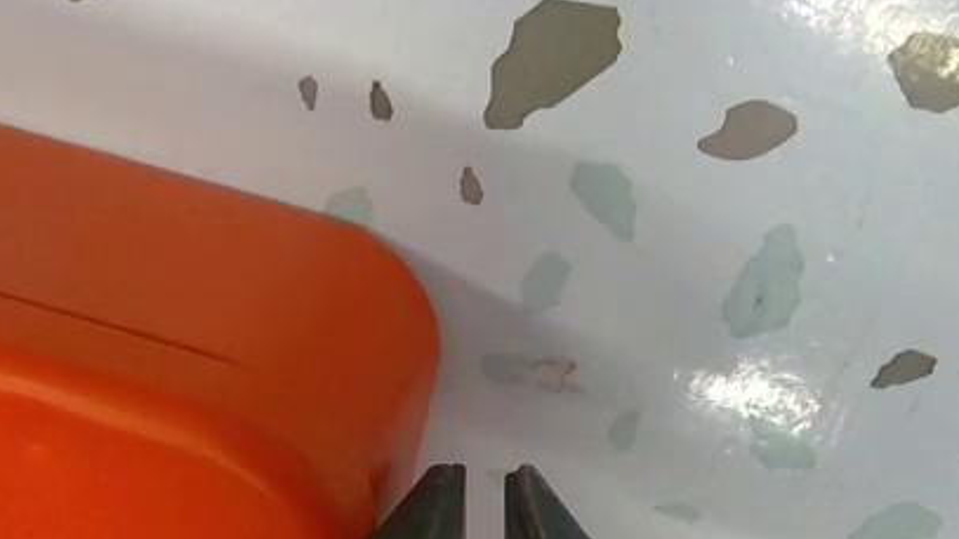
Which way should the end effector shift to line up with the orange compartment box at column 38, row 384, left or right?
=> left
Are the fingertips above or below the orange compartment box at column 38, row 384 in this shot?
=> below
